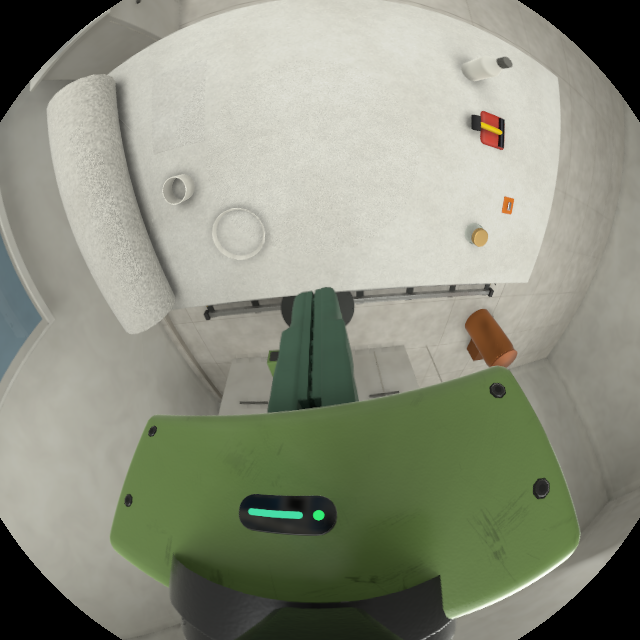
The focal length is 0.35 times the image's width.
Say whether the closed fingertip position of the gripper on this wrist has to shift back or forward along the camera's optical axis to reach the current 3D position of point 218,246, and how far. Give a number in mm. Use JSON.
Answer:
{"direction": "forward", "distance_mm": 534}

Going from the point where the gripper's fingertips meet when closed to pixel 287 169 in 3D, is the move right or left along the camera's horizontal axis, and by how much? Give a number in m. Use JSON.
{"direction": "left", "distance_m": 0.092}

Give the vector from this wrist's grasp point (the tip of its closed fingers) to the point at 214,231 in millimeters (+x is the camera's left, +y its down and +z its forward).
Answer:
(343, -269, 500)

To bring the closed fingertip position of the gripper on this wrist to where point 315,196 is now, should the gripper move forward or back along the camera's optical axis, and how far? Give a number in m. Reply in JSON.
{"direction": "forward", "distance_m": 0.458}

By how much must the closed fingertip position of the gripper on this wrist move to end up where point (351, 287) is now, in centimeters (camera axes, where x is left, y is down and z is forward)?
(-11.7, -10.1, 67.8)

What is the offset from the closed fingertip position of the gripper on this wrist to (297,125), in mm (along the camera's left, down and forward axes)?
(61, -512, 312)

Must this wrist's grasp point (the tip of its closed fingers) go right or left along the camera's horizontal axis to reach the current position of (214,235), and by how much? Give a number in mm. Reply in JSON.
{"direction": "left", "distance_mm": 345}

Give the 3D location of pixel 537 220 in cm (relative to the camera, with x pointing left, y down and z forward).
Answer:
(-94.0, -43.0, 58.6)

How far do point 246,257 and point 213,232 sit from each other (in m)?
0.143

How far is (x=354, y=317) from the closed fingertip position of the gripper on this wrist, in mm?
1771

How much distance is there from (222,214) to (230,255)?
0.147m

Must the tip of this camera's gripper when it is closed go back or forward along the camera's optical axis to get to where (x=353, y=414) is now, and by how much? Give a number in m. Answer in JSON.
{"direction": "back", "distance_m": 0.100}

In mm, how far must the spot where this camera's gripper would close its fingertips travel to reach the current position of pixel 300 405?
89

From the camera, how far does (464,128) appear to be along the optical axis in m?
0.421

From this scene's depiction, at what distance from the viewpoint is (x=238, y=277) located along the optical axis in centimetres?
77.6

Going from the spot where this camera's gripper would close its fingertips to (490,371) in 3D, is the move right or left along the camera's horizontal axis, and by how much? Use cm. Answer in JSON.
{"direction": "right", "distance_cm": 4.1}

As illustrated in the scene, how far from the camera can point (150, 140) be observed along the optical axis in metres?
0.407

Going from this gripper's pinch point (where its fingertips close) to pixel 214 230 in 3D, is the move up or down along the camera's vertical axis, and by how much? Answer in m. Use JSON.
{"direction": "up", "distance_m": 0.272}

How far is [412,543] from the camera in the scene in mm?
21
